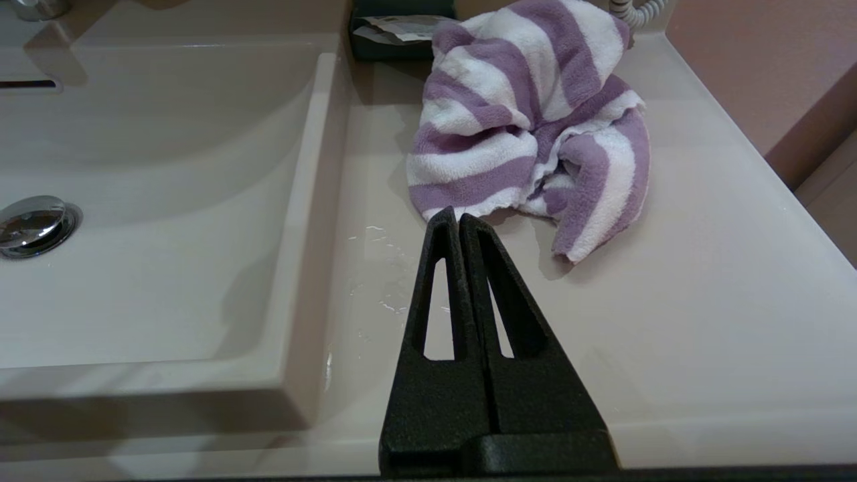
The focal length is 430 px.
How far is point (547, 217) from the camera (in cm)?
31.9
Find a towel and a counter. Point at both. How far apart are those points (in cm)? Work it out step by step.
Towel: at (522, 127), depth ≈ 31.6 cm
Counter: at (703, 321), depth ≈ 26.4 cm
Gap in the image plane ≈ 16.7 cm
Depth gap = 31.6 - 26.4 = 5.2 cm
Straight-line distance = √(gap in the image plane² + depth gap²) = √(16.7² + 5.2²) = 17.5 cm
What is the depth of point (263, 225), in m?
0.348
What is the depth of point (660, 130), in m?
0.375
